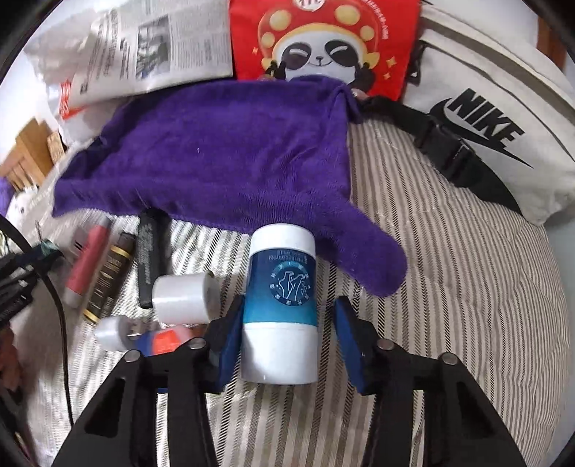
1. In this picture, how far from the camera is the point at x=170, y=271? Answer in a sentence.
The point at x=170, y=271 lies at roughly 13.7 centimeters from the camera.
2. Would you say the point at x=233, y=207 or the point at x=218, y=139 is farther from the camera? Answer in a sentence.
Of the two, the point at x=233, y=207 and the point at x=218, y=139, the farther is the point at x=218, y=139.
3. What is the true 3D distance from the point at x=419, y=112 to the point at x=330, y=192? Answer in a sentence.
Going straight from the point at x=419, y=112 to the point at x=330, y=192 covers 21.9 centimeters.
